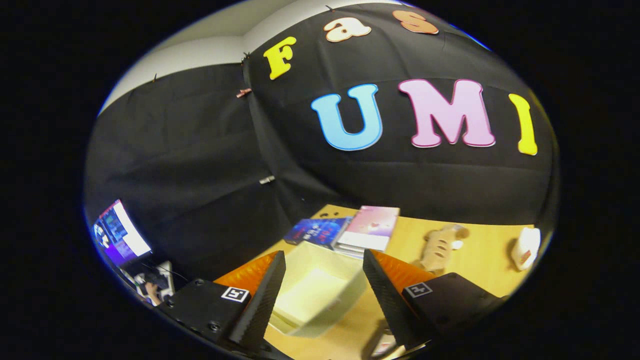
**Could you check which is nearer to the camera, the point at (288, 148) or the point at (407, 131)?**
the point at (407, 131)

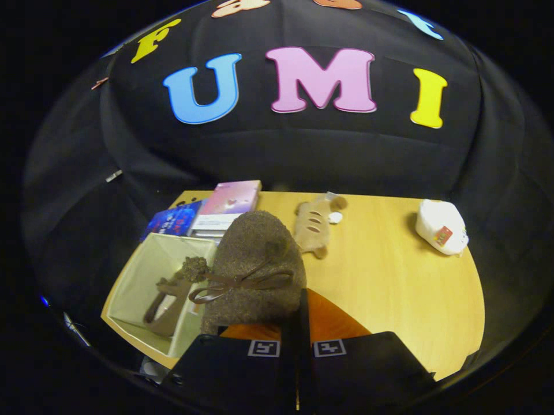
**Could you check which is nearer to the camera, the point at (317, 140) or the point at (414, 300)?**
the point at (414, 300)

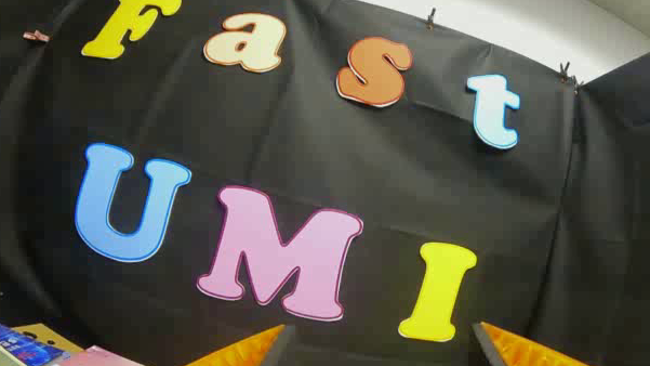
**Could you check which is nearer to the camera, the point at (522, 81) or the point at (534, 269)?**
the point at (534, 269)

